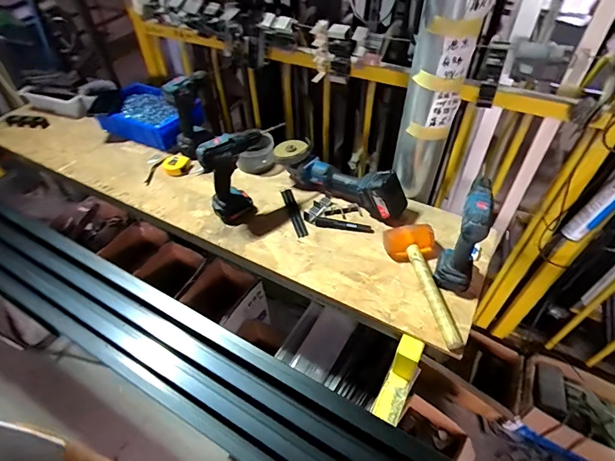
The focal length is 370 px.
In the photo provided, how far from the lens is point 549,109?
3.155ft

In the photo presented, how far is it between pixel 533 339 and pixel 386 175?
3.472 ft

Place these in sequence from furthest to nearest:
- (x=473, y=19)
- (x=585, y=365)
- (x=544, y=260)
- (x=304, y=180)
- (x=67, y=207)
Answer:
(x=67, y=207) > (x=585, y=365) > (x=544, y=260) > (x=304, y=180) > (x=473, y=19)

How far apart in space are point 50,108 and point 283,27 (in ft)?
3.865

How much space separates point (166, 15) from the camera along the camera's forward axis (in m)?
1.222

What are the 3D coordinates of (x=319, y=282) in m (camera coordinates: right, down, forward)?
(0.028, 0.116, 0.821)

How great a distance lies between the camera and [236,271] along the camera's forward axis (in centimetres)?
141.3

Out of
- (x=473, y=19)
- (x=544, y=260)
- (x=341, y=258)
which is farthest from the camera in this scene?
(x=544, y=260)

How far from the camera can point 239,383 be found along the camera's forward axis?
0.673 m

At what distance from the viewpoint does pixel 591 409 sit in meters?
1.305

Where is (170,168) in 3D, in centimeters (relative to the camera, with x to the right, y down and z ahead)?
(-41.2, -18.6, 111.6)

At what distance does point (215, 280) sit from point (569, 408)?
137.3cm

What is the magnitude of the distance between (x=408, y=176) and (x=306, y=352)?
1.985 feet

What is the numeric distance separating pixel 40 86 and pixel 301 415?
163.7cm

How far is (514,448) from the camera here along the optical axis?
1.383 metres

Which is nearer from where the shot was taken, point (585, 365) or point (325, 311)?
point (325, 311)

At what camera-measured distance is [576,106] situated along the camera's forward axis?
822mm

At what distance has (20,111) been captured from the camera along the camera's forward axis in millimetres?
1562

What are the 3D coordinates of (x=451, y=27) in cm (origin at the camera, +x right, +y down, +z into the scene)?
(26.4, -37.2, 67.6)

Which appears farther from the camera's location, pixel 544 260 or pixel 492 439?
pixel 492 439

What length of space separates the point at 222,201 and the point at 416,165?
0.492 m

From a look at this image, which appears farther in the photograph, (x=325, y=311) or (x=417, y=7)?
(x=325, y=311)

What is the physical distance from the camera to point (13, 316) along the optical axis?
2.001m
